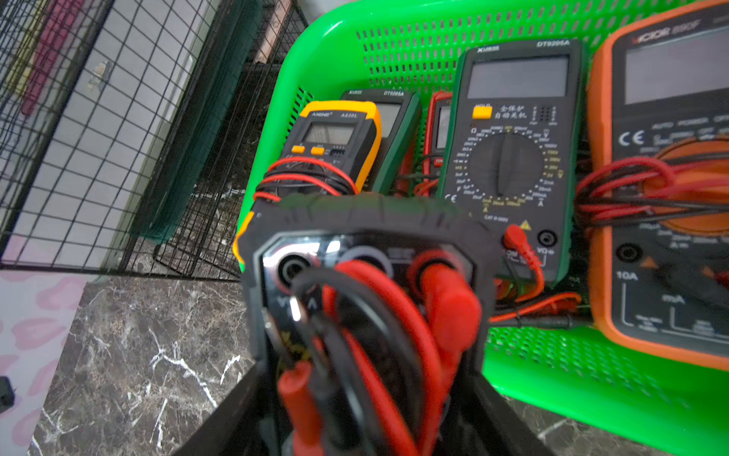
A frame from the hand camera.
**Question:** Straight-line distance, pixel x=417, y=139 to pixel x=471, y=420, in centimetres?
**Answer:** 21.1

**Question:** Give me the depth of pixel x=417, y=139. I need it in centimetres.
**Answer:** 23.9

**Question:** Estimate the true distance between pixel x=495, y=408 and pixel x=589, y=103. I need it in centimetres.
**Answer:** 18.8

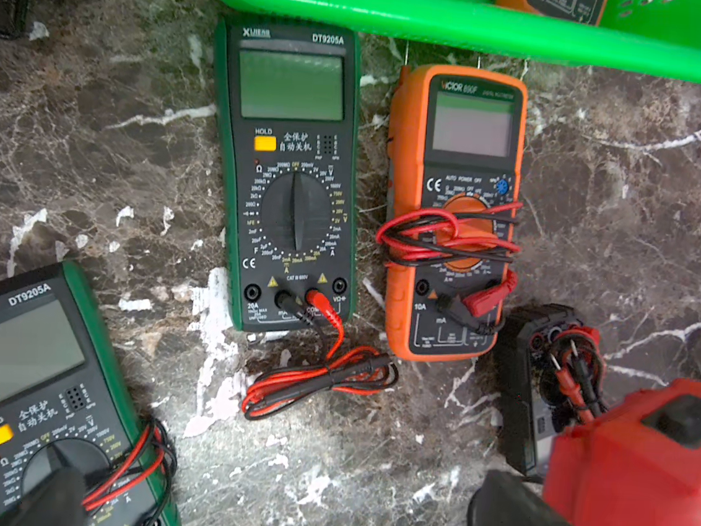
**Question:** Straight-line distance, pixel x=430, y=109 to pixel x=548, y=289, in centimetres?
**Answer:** 18.8

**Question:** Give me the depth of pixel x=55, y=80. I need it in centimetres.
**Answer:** 20.5

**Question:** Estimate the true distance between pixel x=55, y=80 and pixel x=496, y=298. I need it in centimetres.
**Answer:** 28.8

